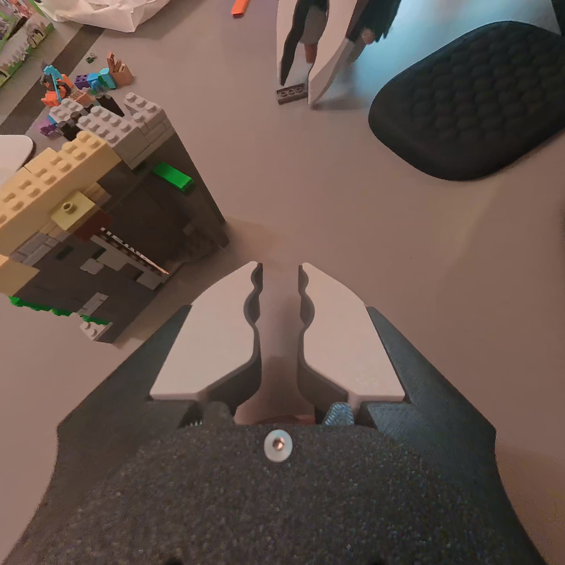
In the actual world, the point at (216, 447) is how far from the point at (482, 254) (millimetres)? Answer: I get 201 millimetres.
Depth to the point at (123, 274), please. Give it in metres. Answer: 0.15 metres.
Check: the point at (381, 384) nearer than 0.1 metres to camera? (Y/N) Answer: Y
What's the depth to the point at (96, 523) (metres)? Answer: It's about 0.04 metres away.
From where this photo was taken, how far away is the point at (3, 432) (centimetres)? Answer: The camera is 16 centimetres from the point at (3, 432).
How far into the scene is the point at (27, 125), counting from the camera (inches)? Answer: Around 11 inches.
